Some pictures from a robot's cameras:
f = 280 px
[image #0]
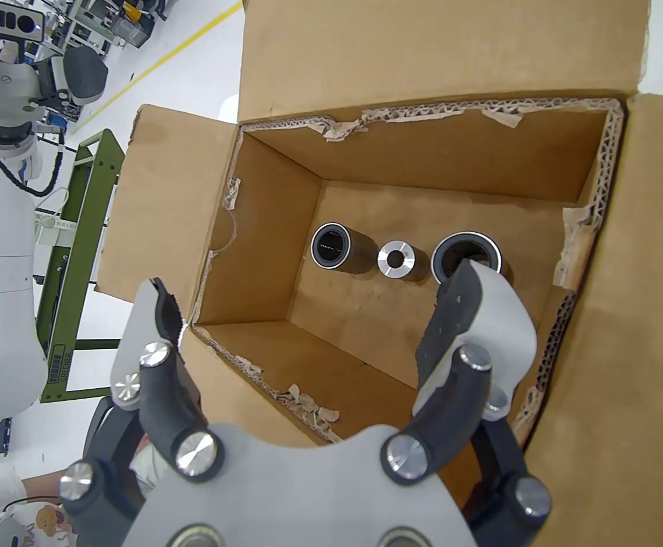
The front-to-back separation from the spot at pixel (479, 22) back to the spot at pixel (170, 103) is 2138 mm.
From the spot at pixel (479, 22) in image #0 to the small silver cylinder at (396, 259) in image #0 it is 196 mm.
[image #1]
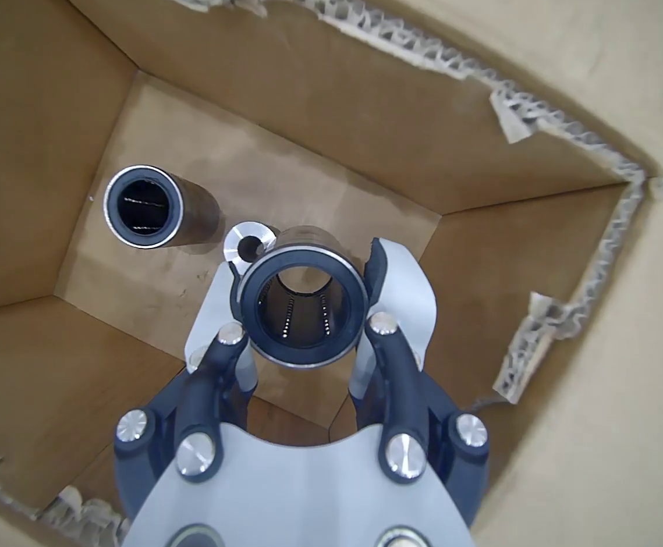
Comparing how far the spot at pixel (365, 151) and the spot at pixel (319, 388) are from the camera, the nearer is the spot at pixel (365, 151).
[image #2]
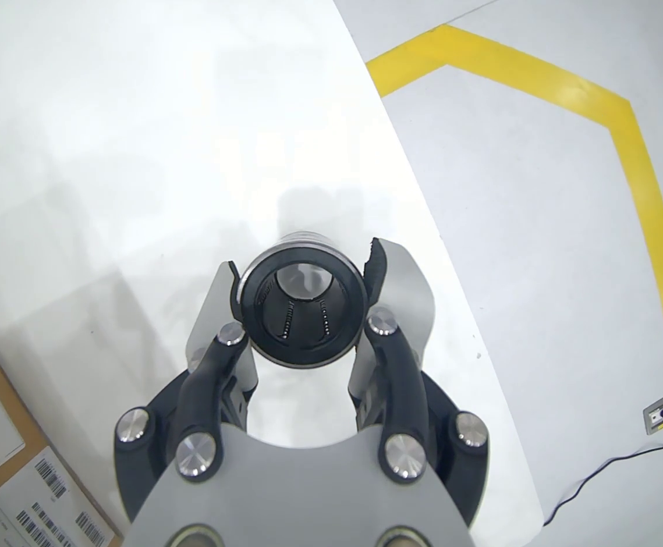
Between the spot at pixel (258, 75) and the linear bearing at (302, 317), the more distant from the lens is the spot at pixel (258, 75).
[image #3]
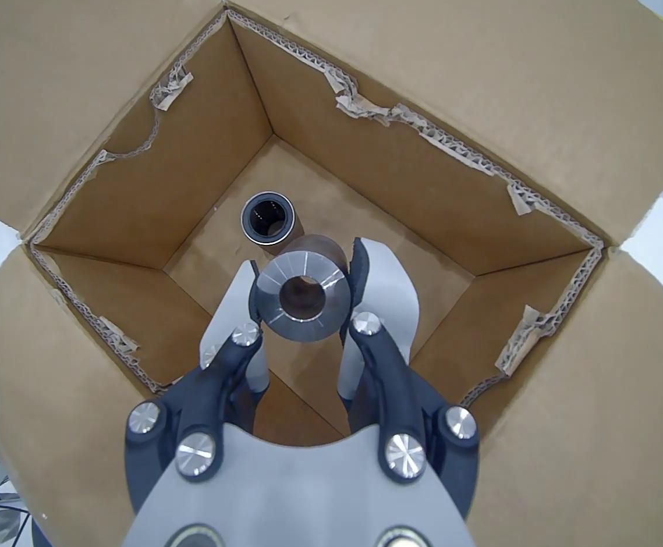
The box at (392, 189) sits 259 mm from the camera.
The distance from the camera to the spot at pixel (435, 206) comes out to 235 mm.
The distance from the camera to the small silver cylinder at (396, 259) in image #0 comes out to 292 mm.
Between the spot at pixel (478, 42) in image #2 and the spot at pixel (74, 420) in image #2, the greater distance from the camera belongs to the spot at pixel (478, 42) in image #2.
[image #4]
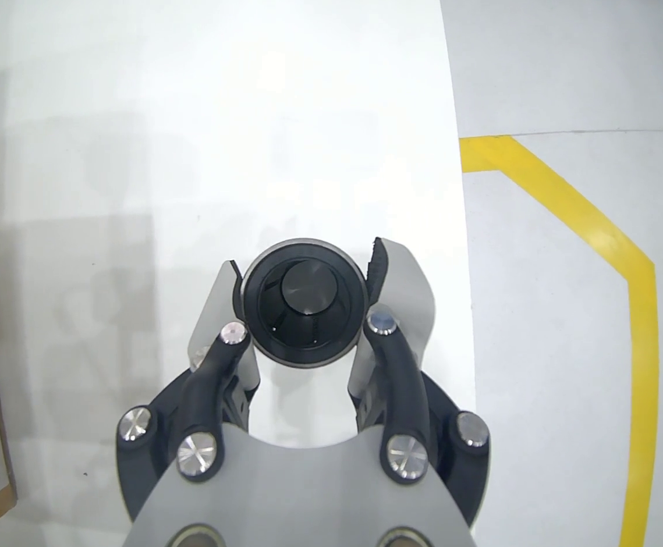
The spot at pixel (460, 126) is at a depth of 769 mm.
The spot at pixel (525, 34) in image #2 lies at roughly 680 mm from the camera.
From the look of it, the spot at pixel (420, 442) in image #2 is 63 mm from the camera.
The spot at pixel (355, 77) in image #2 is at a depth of 154 mm.
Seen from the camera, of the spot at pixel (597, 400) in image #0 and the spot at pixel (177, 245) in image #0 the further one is the spot at pixel (177, 245) in image #0.
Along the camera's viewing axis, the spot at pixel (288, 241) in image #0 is 385 mm out.
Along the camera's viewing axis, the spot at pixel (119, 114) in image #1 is 214 mm out.
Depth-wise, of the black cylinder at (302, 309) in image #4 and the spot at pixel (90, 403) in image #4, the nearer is the black cylinder at (302, 309) in image #4.
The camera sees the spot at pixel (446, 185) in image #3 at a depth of 199 mm.
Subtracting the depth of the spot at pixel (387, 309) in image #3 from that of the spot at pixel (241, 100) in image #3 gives 164 mm.
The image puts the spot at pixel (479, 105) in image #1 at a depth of 92 mm.
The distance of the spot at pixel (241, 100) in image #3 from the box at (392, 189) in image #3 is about 170 mm.
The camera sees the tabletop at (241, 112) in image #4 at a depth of 166 mm.
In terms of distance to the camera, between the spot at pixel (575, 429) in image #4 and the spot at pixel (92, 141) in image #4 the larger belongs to the spot at pixel (575, 429) in image #4.
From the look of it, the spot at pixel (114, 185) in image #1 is 157 mm from the camera.
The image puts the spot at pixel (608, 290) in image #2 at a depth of 809 mm.
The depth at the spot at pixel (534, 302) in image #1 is 103 mm.
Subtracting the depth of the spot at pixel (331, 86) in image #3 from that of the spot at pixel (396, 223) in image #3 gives 129 mm.
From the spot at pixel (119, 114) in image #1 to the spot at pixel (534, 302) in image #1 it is 318 mm.
